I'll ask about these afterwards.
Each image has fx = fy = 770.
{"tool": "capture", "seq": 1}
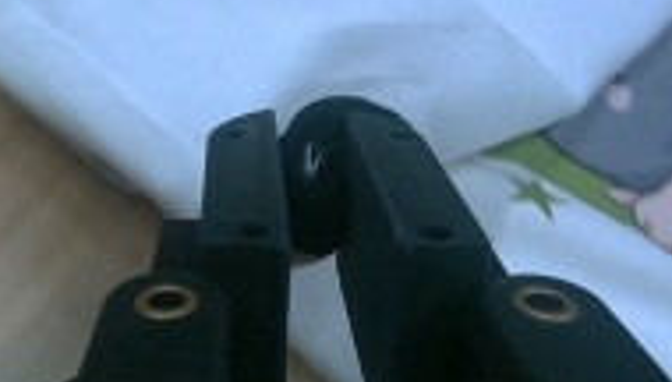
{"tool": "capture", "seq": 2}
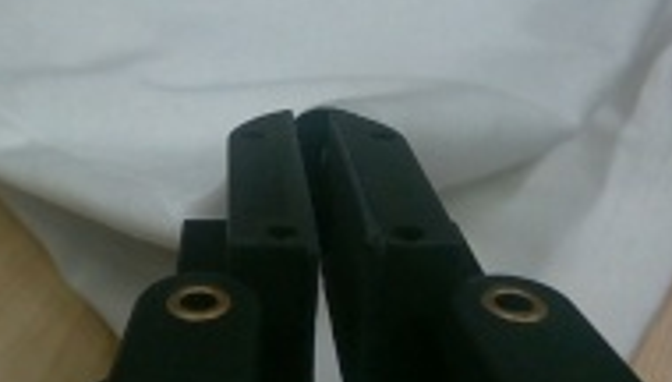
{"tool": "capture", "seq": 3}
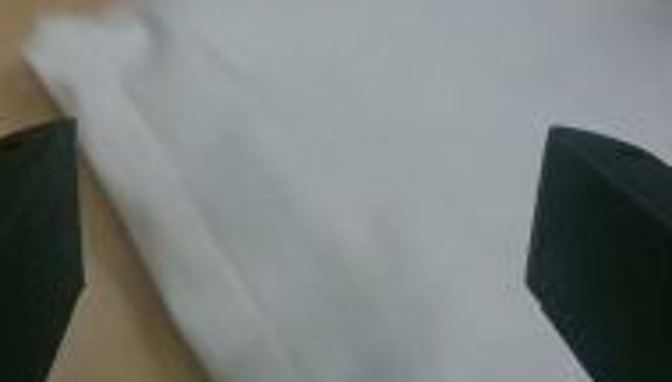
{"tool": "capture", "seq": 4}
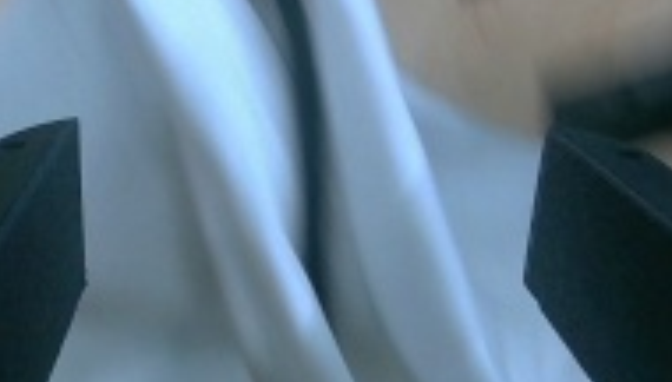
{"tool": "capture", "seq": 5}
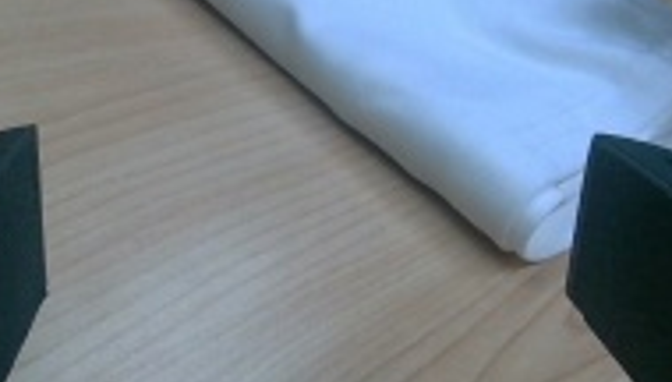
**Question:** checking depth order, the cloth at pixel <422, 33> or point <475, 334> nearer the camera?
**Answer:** Point <475, 334>.

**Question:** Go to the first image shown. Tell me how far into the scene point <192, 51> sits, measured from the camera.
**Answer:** Approx. 0.142 m.

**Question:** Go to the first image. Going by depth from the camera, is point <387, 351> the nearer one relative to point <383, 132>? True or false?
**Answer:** True.

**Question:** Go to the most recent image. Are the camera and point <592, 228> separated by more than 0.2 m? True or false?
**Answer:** False.

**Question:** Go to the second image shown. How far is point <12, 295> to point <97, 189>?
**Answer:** Approx. 0.042 m.

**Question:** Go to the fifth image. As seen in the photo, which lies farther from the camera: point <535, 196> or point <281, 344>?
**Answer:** Point <535, 196>.

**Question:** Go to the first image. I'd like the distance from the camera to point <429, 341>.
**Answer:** Approx. 0.079 m.

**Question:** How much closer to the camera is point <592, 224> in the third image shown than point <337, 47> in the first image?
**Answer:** 0.068 m.

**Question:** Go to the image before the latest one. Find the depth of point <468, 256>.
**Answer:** Approx. 0.239 m.

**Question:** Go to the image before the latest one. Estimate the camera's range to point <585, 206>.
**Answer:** Approx. 0.093 m.

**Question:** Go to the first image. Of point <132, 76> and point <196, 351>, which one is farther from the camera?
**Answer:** Point <132, 76>.

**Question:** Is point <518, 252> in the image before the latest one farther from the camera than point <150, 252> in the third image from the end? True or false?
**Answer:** True.

